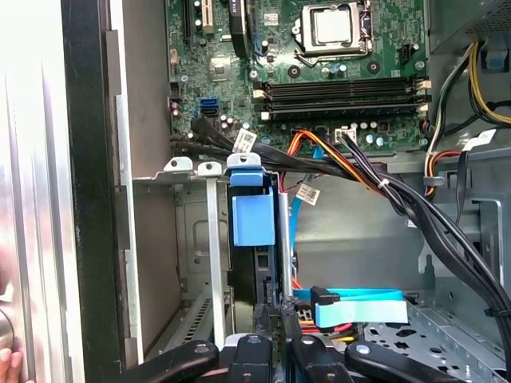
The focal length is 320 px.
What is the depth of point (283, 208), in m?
0.18
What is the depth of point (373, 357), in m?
0.10
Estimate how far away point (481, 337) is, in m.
0.23
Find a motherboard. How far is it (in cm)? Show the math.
Pixel: (274, 68)
Edges: (168, 76), (425, 76)
Apparent span = 425 - 168 = 257 px
Physical span ~ 24.4 cm
Depth = focal length * physical span / apparent span = 320 * 24.4 / 257 = 30.4 cm
